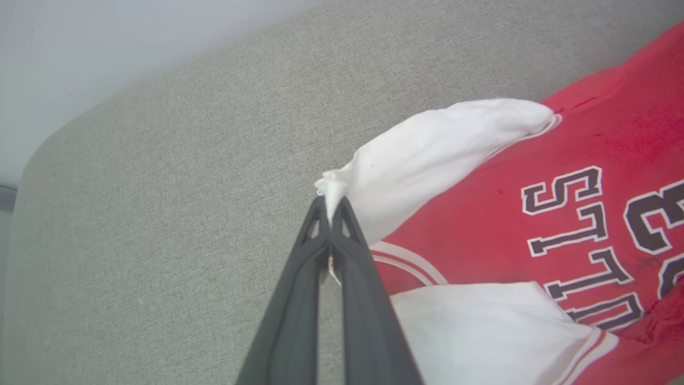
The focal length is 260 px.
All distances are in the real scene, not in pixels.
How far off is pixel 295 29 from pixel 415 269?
303 mm

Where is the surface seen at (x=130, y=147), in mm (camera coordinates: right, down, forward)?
(-236, -40, 289)

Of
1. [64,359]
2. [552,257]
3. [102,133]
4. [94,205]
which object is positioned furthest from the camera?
[102,133]

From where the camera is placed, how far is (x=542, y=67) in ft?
0.78

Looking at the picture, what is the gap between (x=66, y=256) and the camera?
25.4 cm

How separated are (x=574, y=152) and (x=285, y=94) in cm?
26.7

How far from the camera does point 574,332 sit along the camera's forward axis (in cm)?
16.5

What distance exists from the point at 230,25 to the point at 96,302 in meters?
0.44

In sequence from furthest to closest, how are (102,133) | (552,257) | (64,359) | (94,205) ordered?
(102,133)
(94,205)
(64,359)
(552,257)

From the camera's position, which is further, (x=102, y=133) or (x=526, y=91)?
(x=102, y=133)

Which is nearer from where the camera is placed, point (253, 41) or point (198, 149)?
point (198, 149)

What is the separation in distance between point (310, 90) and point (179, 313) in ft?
0.78

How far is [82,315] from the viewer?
9.02 inches

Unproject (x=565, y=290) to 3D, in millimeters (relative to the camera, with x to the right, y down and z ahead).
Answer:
(163, 78, 182)

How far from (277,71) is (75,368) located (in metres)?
0.34

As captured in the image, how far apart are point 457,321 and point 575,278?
0.10 meters

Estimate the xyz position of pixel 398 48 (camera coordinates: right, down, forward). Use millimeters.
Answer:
(61, -141, 273)

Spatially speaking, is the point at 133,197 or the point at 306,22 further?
the point at 306,22

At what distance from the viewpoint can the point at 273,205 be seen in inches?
9.18

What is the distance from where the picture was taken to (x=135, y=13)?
0.38 meters

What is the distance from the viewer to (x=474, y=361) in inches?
6.77

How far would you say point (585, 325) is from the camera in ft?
0.54

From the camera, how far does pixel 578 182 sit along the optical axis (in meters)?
0.20
